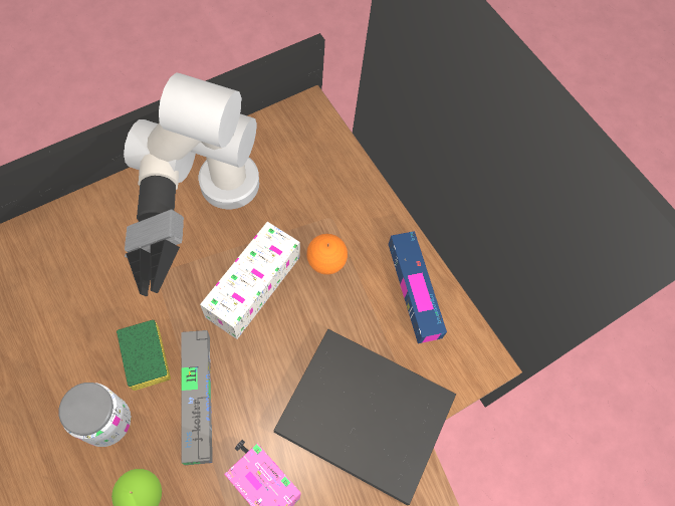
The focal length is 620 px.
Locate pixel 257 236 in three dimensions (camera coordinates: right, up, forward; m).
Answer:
(-0.142, 0.030, 1.103)

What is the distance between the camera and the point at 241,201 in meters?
1.183

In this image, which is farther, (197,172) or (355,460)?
(197,172)

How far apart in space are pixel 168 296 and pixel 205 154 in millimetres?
267

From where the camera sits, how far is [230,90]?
91.5 centimetres

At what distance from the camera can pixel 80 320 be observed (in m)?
1.091

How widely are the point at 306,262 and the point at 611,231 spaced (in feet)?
1.698

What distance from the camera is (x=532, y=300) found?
4.008 feet

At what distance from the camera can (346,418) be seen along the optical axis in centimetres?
103.0

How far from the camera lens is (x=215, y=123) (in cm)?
89.9

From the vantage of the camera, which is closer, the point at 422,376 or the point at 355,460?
the point at 355,460

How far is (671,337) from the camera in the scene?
1.819m

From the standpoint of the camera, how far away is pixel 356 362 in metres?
1.070

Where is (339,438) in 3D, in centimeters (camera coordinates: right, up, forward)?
(0.2, -30.1, 101.6)

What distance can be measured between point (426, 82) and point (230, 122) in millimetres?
437

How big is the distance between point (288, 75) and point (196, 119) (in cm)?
40.7

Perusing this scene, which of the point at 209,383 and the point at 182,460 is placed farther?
the point at 209,383
